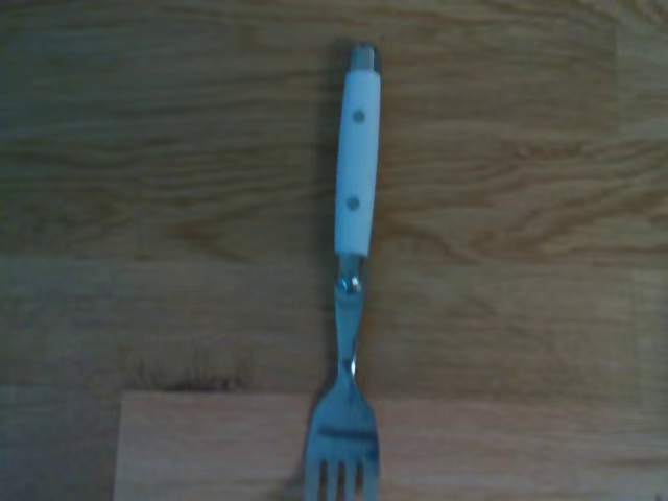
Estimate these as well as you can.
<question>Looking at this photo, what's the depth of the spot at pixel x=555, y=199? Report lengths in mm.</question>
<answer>255</answer>
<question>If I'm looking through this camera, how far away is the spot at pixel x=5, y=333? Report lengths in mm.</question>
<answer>257</answer>
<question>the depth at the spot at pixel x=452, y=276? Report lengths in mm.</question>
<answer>251</answer>
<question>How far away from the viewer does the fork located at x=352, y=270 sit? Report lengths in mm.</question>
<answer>243</answer>
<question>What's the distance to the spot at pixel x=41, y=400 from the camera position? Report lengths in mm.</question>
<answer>251</answer>
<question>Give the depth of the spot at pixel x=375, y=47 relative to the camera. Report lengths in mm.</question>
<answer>263</answer>
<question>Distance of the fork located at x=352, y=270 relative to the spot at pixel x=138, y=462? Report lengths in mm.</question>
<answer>111</answer>
